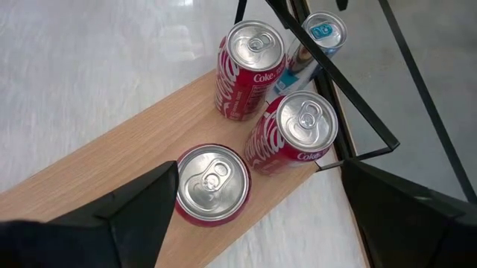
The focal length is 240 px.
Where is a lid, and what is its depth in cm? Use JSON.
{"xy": [256, 48], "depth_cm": 21.4}
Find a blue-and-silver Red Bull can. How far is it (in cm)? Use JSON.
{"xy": [325, 28], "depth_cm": 27.9}
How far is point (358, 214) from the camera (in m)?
0.095
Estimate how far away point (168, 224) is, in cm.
9.3
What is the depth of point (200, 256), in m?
0.271
